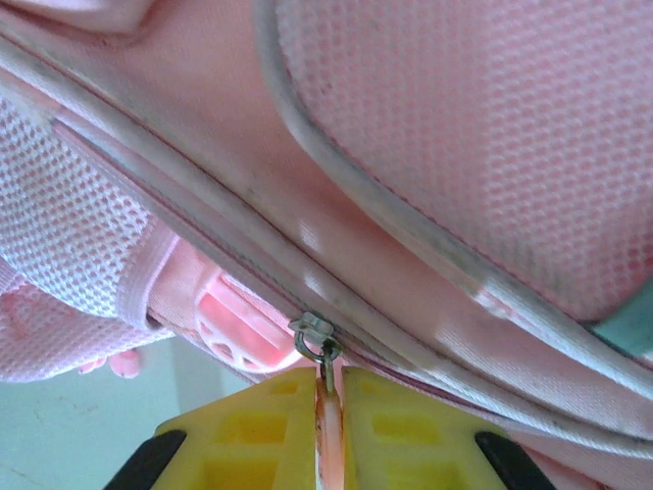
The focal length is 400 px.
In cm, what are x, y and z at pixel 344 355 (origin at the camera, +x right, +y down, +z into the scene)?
(0.5, 2.6, 9.1)

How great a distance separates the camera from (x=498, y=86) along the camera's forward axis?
7.2cm

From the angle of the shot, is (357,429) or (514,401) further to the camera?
(514,401)

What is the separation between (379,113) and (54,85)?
0.06m

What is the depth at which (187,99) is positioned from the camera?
0.08 m

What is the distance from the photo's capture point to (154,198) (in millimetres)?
86

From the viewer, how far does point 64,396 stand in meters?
0.19

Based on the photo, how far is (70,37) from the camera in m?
0.08

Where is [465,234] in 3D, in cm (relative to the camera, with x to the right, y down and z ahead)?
(2.8, -0.2, 7.9)

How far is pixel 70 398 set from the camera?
0.623ft

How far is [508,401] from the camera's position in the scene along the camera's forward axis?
8.6cm

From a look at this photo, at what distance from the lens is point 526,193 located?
75 mm

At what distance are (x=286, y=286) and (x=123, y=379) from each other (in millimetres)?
139

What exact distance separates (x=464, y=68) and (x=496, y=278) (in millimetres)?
40
